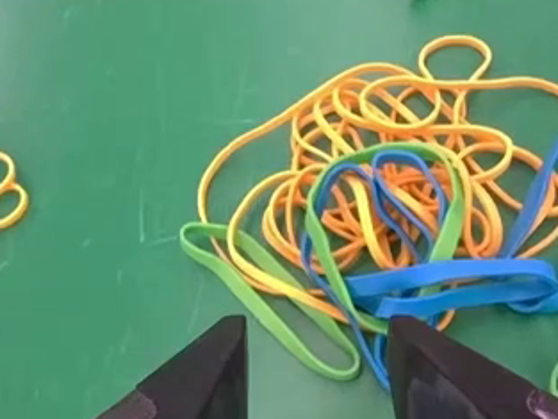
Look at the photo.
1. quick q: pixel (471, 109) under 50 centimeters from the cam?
Yep.
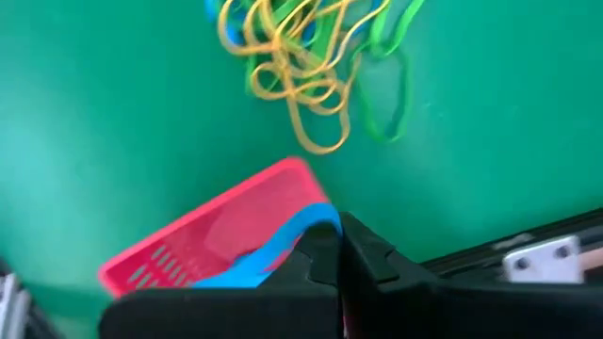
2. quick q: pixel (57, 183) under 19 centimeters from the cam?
Nope.
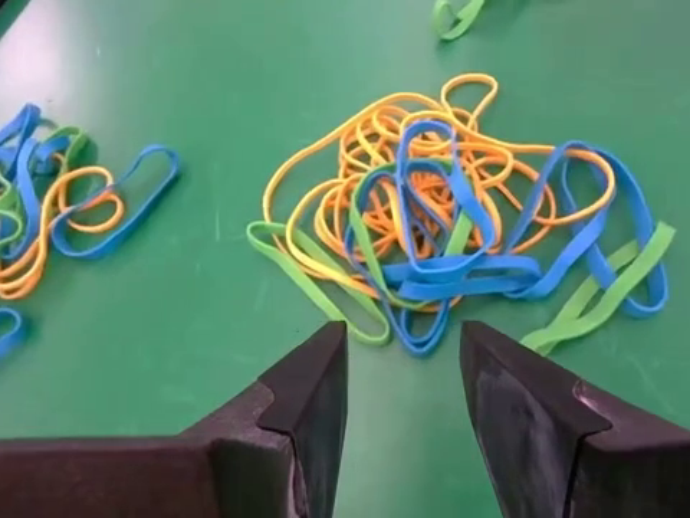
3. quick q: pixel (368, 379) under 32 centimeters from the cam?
Yep.
